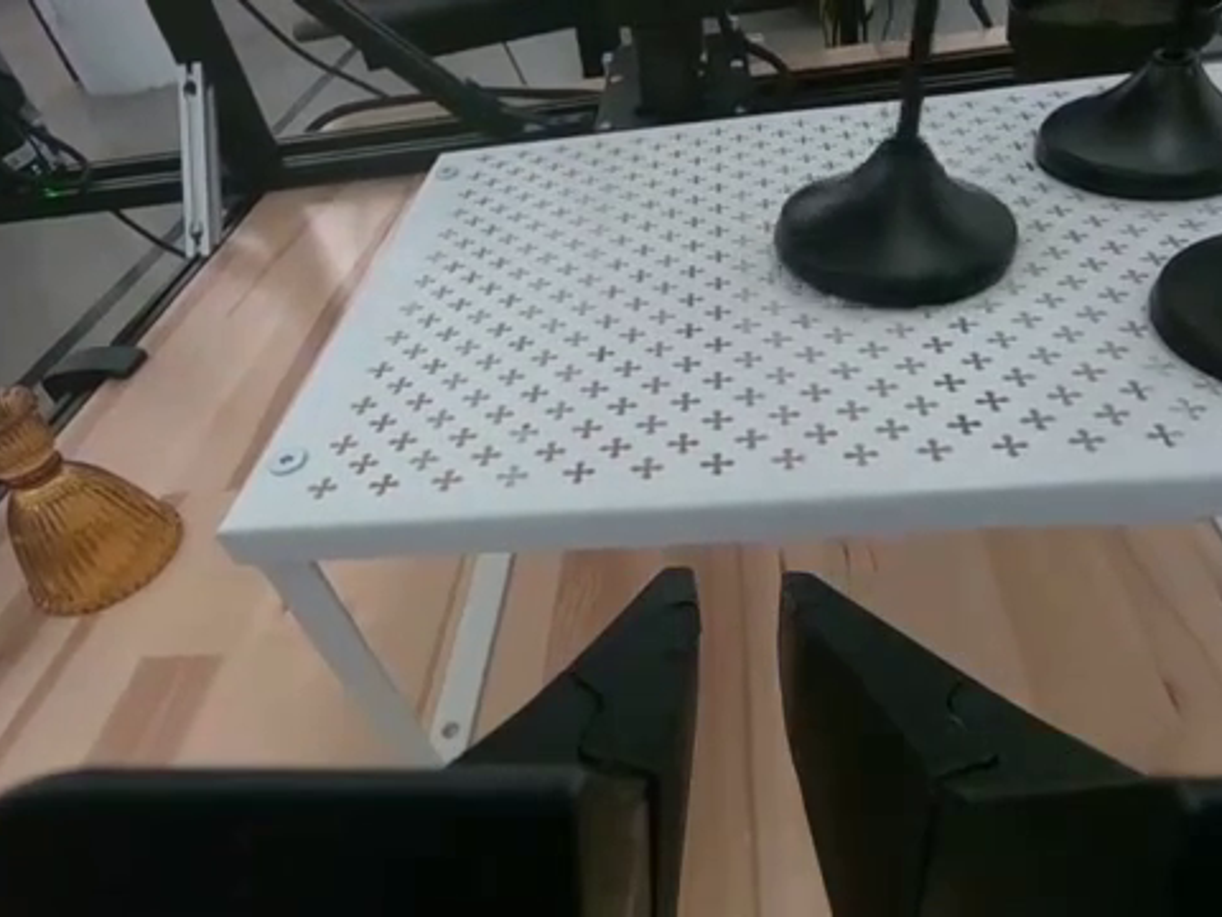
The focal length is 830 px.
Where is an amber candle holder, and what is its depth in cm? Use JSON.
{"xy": [95, 533], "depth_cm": 36.4}
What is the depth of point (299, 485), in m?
0.201
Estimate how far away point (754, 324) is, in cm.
22.6
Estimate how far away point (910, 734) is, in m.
0.064
